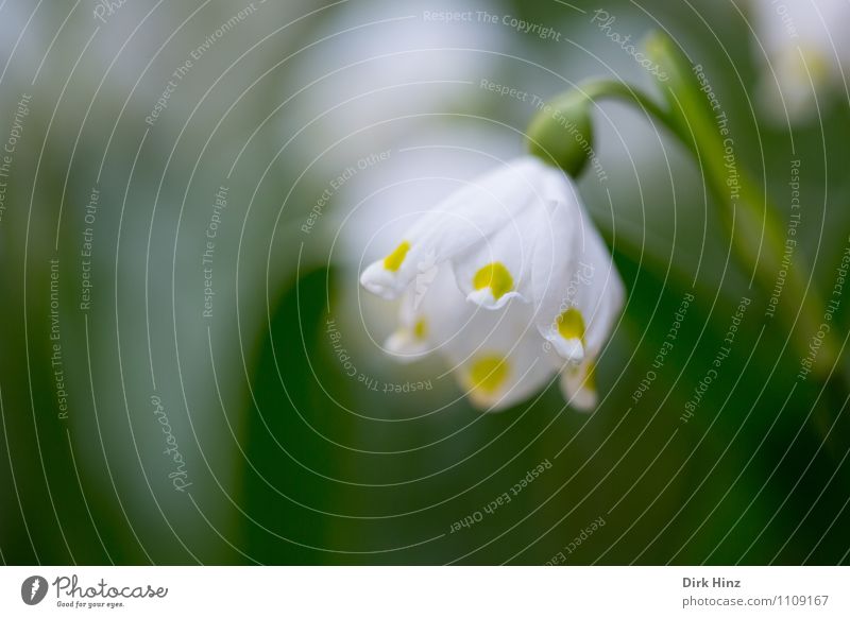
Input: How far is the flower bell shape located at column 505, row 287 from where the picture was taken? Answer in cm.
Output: roughly 10.8cm
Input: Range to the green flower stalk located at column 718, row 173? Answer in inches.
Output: roughly 4.8in
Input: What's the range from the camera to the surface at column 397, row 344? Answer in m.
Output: roughly 0.120m
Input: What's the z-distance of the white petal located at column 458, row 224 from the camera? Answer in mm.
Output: roughly 111mm
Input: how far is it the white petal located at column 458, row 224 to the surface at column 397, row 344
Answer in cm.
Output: roughly 1.5cm
